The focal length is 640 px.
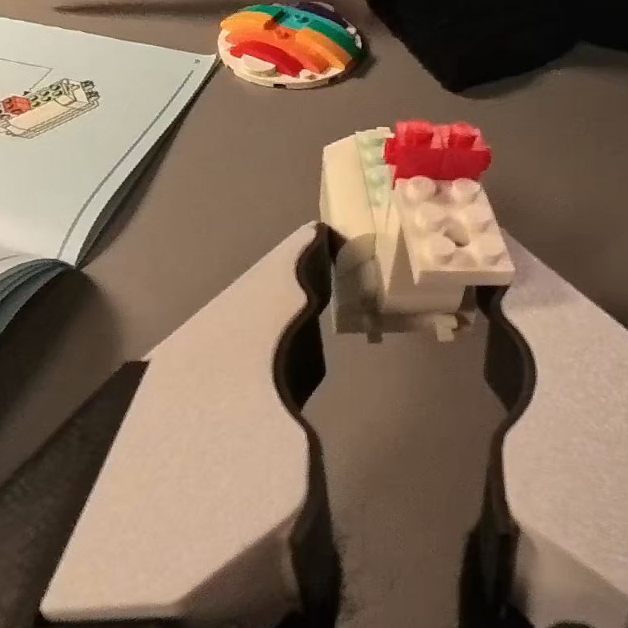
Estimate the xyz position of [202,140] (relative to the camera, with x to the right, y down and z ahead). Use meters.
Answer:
(-0.041, -0.068, 0.259)

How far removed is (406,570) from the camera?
6.29 inches

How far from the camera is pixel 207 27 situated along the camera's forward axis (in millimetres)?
306

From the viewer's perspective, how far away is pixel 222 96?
0.904ft

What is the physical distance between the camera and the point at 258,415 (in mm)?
87

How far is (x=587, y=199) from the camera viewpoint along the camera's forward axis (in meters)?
0.233

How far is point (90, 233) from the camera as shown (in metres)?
0.227

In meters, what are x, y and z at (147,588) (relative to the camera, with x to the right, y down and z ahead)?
(-0.016, 0.027, 0.069)

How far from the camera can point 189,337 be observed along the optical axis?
0.336 feet

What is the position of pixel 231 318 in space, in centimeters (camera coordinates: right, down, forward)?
(-1.2, 0.1, 10.6)

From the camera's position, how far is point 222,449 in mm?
83

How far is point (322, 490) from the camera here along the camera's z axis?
3.05 inches
